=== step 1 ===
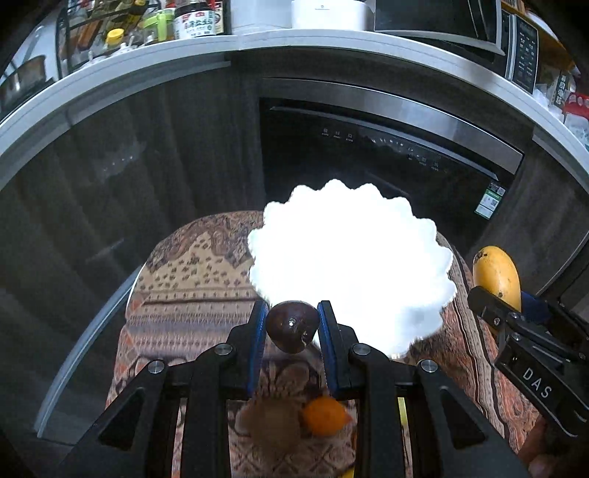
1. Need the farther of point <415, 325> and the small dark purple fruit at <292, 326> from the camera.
Farther: point <415, 325>
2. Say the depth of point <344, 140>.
Point <344, 140> sits about 17.2 in away.
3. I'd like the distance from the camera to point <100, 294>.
Estimated at 12.4 in.
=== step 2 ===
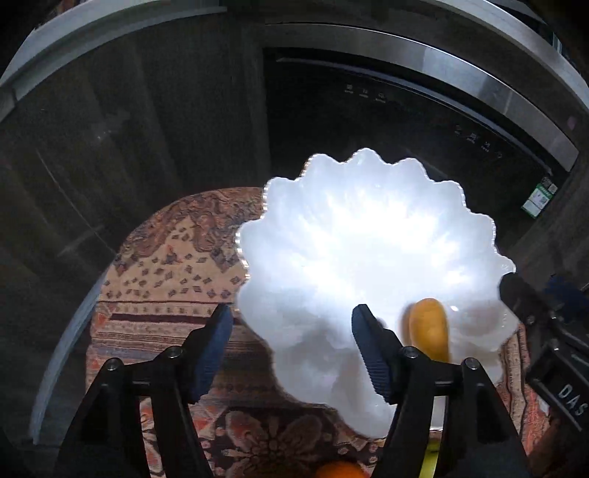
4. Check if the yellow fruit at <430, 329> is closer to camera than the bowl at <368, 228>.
Yes
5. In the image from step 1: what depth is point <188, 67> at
Maybe 11.5 in.
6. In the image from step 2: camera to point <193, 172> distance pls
Estimated at 15.3 in.
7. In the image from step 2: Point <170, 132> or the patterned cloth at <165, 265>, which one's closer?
The patterned cloth at <165, 265> is in front.
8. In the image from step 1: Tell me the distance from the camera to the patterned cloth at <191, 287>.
I'd say 12.3 in.
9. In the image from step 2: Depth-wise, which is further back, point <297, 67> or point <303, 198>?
point <297, 67>
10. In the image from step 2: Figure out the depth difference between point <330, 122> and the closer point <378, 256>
The gap is 5.2 in.
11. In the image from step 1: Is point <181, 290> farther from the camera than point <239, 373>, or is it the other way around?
Point <181, 290> sits farther back.
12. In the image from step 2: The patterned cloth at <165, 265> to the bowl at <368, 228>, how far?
roughly 9.6 in
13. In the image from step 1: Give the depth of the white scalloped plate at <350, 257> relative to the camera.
Estimated at 13.6 in.
